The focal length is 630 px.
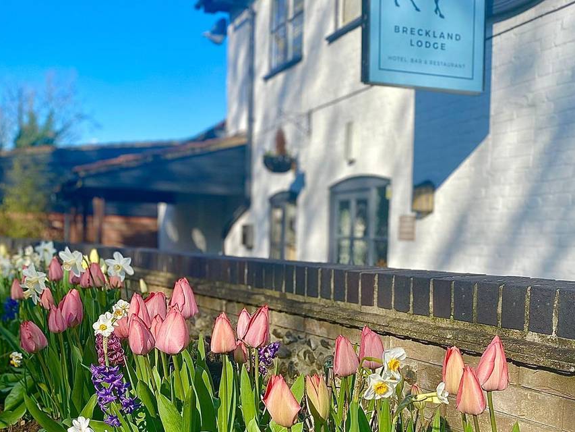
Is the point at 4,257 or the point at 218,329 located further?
the point at 4,257

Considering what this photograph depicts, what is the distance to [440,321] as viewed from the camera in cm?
247

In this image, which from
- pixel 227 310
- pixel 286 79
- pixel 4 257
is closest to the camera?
pixel 227 310

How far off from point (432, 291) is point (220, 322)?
89 centimetres

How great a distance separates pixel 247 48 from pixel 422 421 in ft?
31.8

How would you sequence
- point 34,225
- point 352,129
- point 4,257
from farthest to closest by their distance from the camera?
point 34,225, point 352,129, point 4,257

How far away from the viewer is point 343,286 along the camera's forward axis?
2975mm

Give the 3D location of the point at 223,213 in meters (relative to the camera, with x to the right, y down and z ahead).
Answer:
(-1.26, -0.05, 12.44)

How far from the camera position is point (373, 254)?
23.4ft

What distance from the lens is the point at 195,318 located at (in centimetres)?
413

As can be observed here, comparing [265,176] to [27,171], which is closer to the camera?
[265,176]

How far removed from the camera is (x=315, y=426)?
1942 mm

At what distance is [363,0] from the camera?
4.82 metres

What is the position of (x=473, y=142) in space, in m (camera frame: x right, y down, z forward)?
(1.66, -0.66, 5.58)

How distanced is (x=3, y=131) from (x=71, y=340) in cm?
3350

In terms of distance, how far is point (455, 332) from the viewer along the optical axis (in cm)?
236

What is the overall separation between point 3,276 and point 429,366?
4071mm

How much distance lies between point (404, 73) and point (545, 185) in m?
1.38

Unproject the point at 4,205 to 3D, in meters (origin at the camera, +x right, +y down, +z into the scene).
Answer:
(-6.98, -0.26, 15.60)

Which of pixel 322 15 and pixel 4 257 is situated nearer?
pixel 4 257

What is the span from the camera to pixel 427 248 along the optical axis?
20.1 ft

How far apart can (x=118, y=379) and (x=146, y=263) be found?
2789 mm

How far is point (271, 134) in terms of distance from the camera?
1004 cm
